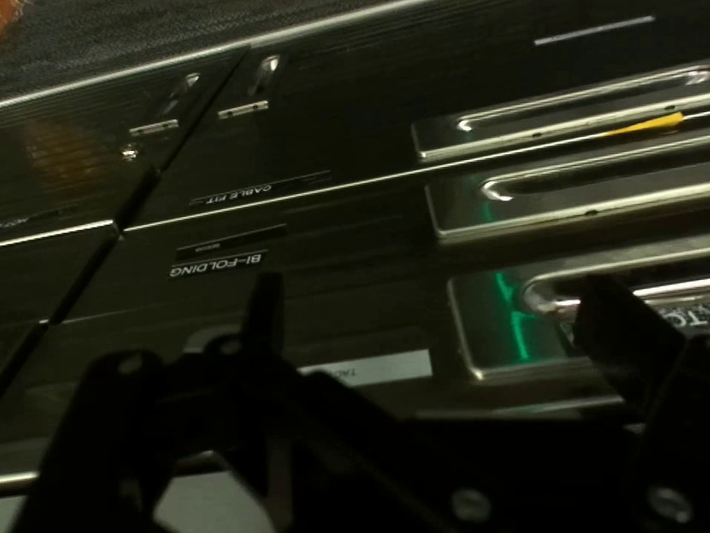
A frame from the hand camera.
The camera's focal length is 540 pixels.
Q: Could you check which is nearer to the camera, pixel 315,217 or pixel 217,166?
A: Pixel 315,217
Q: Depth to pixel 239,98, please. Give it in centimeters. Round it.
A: Roughly 47 centimeters
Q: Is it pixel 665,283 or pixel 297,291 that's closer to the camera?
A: Pixel 665,283
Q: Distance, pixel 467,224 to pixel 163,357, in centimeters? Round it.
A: Roughly 14 centimeters
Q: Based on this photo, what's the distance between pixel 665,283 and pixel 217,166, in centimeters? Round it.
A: Roughly 27 centimeters
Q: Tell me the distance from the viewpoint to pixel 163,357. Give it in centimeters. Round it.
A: Roughly 21 centimeters
